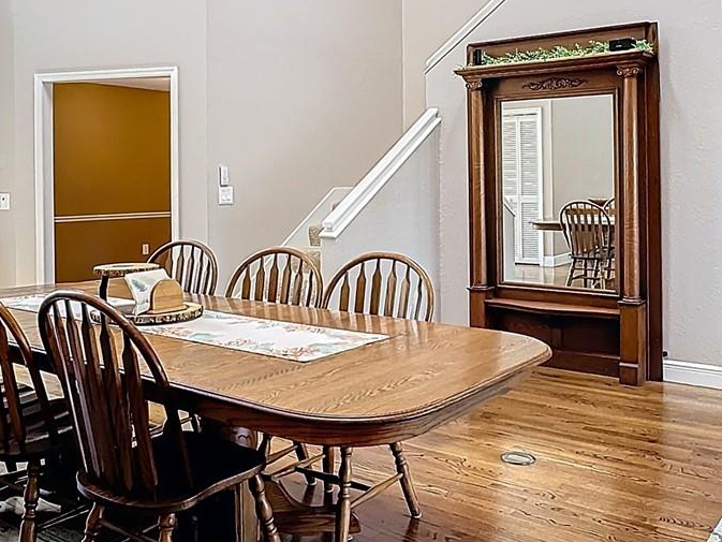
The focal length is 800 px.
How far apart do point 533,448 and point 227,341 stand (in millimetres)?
1763

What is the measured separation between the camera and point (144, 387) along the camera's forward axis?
7.27 ft

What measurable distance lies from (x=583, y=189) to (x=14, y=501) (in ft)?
11.7

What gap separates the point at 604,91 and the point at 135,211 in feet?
15.0

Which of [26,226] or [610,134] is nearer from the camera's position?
[610,134]

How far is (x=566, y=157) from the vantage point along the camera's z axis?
16.7 feet

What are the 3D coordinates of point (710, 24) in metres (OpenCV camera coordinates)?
(2.07, -1.46, 4.53)

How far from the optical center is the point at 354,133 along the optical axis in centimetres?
674

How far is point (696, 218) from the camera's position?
474 centimetres

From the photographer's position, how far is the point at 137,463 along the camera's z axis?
7.29 feet

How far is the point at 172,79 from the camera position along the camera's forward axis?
544 centimetres

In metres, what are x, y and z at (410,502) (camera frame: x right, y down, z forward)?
(0.19, 0.84, 3.08)

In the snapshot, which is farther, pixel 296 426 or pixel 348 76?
pixel 348 76

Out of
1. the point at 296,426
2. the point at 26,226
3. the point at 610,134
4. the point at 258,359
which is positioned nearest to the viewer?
the point at 296,426

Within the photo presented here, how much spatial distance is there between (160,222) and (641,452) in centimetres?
542

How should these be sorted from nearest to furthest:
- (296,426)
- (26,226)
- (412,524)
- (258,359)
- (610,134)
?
(296,426)
(258,359)
(412,524)
(610,134)
(26,226)

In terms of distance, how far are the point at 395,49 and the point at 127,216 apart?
9.53 ft

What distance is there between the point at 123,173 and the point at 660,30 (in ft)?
16.2

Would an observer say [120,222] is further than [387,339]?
Yes

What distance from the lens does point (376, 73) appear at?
6.96 meters

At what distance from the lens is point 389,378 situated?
7.22 ft

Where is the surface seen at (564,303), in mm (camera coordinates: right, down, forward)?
(1318, 188, 5174)

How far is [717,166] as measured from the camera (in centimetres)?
463
